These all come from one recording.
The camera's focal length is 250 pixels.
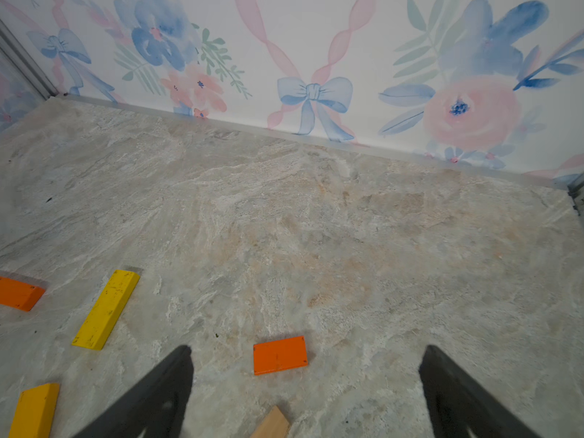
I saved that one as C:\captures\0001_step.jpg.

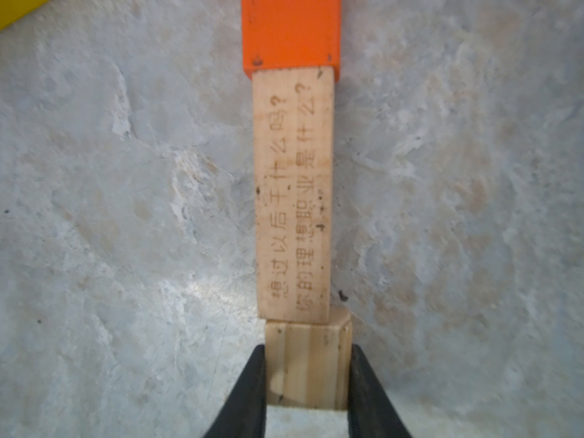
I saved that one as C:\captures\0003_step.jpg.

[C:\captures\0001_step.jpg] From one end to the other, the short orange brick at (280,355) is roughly 6.0 cm.
